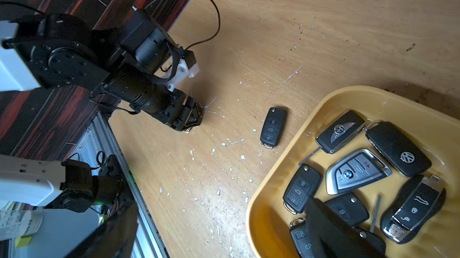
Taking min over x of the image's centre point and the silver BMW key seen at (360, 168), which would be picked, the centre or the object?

the centre

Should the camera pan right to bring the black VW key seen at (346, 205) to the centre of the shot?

yes

